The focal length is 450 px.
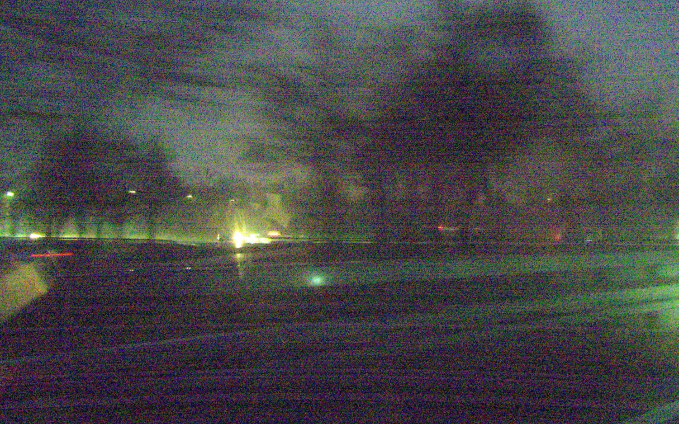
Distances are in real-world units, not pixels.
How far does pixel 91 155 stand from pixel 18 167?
106 inches

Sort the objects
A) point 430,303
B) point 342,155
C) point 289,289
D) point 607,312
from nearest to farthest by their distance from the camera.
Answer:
point 289,289 → point 607,312 → point 430,303 → point 342,155

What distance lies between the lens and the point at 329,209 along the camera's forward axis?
1721 centimetres

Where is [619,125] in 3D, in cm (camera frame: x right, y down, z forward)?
(979, -292, 1616)

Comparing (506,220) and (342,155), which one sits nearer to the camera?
(342,155)

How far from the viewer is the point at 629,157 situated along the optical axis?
651 inches

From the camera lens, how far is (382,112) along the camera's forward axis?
11392 mm

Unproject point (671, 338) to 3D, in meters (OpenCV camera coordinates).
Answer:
(4.49, 1.65, 6.23)

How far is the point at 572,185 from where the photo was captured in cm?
2665

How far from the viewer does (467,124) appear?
979cm

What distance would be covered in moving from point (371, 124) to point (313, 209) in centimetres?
508

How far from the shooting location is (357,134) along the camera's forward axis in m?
12.5

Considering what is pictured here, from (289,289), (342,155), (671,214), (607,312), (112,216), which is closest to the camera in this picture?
(289,289)

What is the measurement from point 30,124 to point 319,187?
32.6 feet

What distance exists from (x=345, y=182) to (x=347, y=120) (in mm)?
14053

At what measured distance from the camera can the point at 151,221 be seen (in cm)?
5072

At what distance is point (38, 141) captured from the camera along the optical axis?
737cm

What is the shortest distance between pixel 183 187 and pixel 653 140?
34015 millimetres

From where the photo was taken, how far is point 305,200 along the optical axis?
1630 centimetres

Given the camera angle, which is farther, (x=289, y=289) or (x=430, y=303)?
(x=430, y=303)

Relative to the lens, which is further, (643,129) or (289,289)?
(643,129)

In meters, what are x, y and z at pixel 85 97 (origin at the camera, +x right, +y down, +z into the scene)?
(-4.46, -1.93, 7.63)

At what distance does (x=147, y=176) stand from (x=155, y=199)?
4.96m
